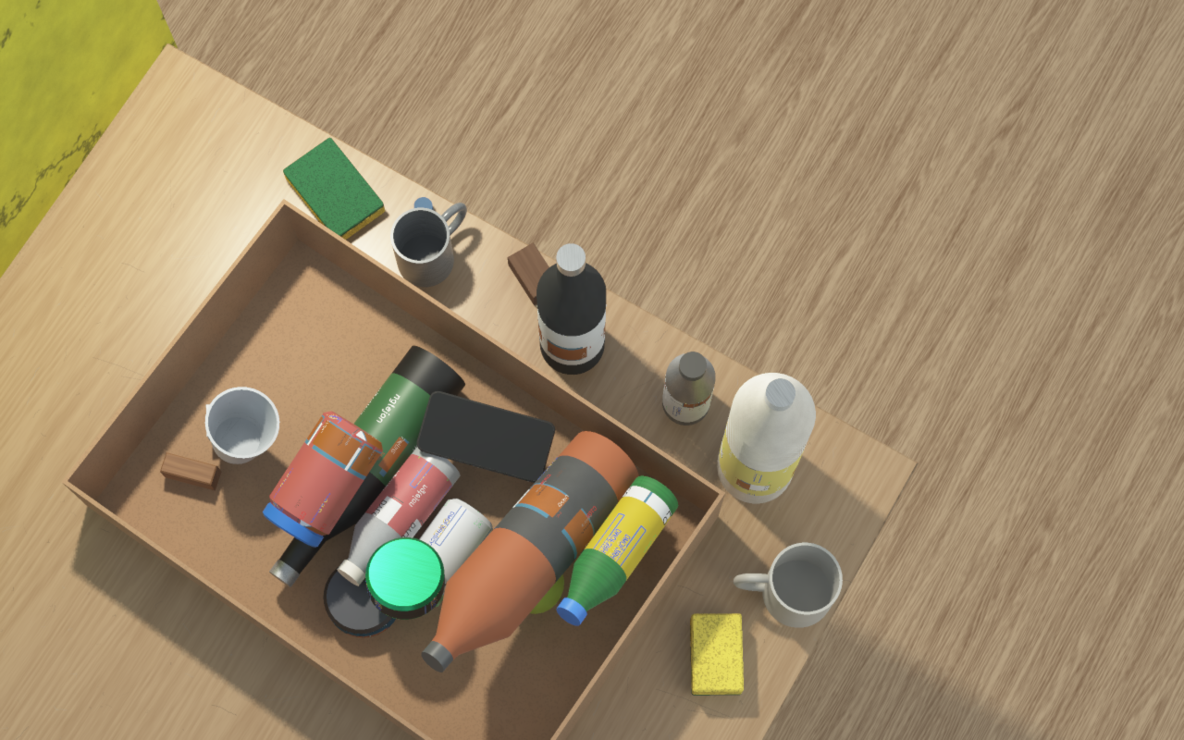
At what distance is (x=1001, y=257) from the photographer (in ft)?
10.667

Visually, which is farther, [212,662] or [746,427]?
[212,662]

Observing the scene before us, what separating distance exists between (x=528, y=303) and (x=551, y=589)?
14.11 inches

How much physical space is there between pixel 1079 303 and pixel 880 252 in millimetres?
326

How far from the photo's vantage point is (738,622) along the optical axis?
224.6cm

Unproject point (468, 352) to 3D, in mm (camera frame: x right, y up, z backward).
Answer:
(-144, 20, -2363)

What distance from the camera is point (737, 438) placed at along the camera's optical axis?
2.115 m

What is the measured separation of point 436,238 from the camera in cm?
240.5

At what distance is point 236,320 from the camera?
2.376 meters

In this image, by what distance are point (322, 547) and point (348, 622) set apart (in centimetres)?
10.5

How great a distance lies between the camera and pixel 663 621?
2281 millimetres

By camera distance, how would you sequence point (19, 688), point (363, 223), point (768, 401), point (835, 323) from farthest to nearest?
point (835, 323), point (363, 223), point (19, 688), point (768, 401)

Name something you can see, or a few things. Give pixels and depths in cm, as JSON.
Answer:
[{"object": "bottle", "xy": [688, 388], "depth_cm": 222.9}]

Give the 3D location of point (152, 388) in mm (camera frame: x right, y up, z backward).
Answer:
(-491, -20, -2263)

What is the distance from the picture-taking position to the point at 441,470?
2.253 m

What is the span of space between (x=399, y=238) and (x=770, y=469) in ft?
1.744

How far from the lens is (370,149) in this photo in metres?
3.299

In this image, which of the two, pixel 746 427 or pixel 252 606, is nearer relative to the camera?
pixel 746 427
